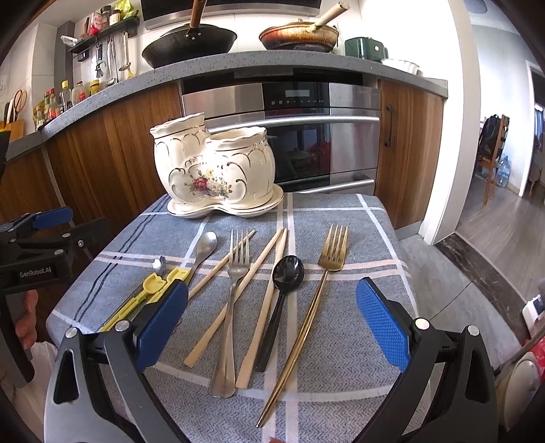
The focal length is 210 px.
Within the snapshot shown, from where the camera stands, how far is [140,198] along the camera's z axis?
508mm

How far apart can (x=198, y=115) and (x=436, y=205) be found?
1096 mm

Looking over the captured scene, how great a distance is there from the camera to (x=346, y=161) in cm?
62.1

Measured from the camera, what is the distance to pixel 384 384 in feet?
0.328

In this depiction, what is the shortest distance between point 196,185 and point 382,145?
25.33 inches

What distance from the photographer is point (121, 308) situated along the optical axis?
6.85 inches

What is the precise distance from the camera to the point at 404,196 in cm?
78.0

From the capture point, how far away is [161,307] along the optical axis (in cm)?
7.7

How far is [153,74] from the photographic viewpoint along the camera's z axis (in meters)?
0.333

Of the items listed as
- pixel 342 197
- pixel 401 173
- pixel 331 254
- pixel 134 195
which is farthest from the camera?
pixel 401 173

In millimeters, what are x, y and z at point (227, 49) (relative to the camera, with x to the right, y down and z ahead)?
(-157, -639, 559)

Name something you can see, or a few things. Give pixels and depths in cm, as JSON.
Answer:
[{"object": "checked cloth", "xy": [341, 341], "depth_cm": 14.0}]

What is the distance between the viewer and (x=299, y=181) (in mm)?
618

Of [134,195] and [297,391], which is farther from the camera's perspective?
[134,195]

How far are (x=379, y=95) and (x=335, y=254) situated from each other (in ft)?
2.001

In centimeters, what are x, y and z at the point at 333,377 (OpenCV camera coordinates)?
(4.6, 11.0, 11.5)

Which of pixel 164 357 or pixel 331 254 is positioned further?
pixel 331 254

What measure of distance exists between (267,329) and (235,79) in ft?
2.058
